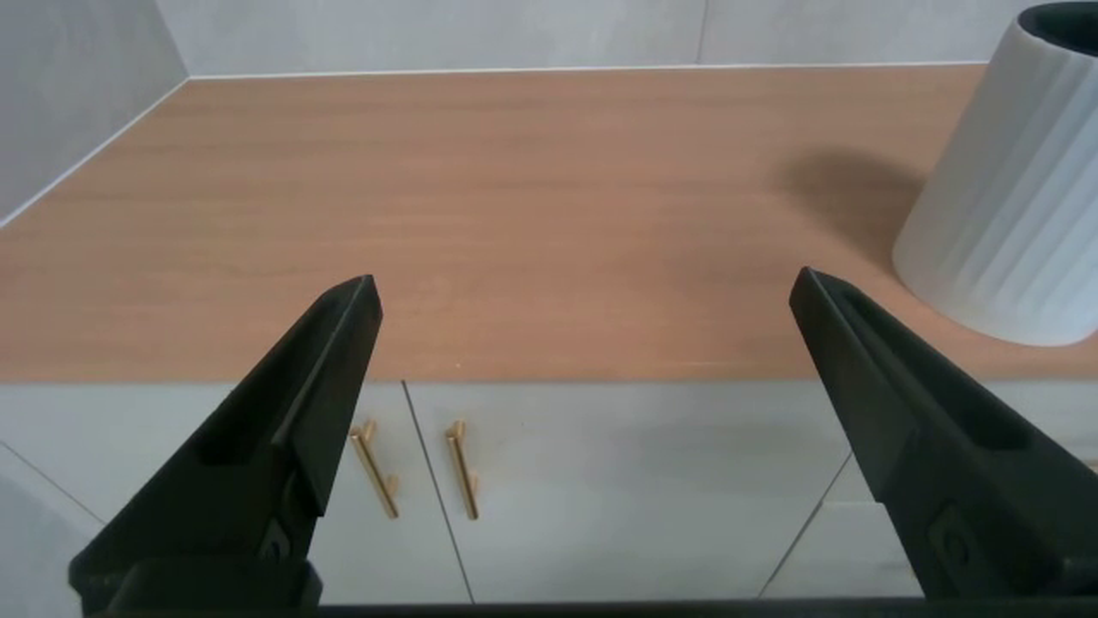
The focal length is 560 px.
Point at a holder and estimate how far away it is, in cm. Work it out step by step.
Pixel: (1021, 189)
Edge pixels: (995, 50), (995, 337)
Span in pixels = 337 - 50 = 287 px
True span ≈ 20.3 cm
Depth = focal length * true span / span in pixels = 560 * 20.3 / 287 = 39.6 cm
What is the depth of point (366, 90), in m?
0.81
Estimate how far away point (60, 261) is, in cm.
52.2
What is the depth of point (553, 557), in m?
0.72
